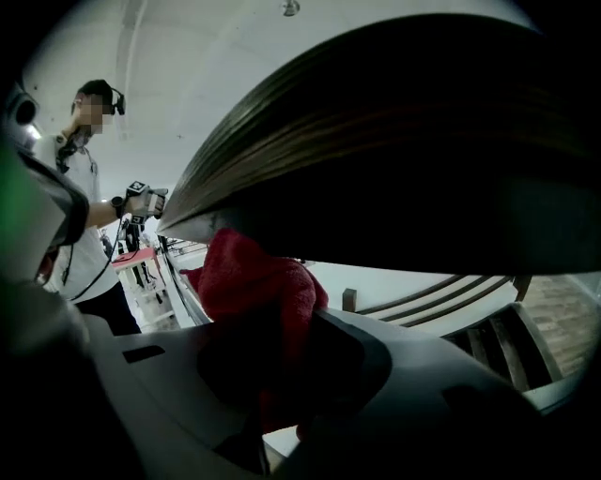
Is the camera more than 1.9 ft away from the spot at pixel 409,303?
yes

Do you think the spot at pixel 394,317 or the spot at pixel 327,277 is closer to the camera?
spot at pixel 394,317

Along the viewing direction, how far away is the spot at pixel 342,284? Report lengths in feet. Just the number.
6.1

